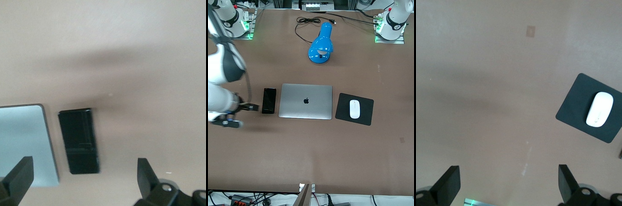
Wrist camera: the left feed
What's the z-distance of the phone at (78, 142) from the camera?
38.9cm or so.
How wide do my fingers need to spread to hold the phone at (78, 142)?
Something like 7.0cm.
